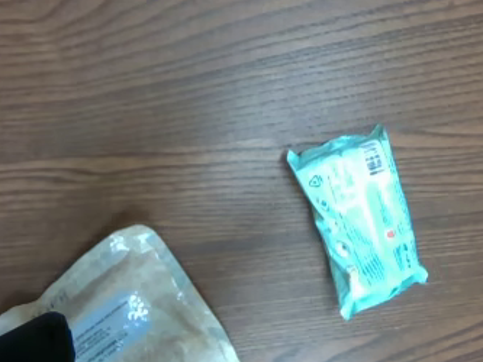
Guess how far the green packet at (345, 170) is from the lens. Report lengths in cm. About 34.5 cm from the camera.
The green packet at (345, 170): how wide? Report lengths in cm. Close to 7.0 cm.
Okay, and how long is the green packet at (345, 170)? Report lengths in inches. Best guess, 5.0 in.
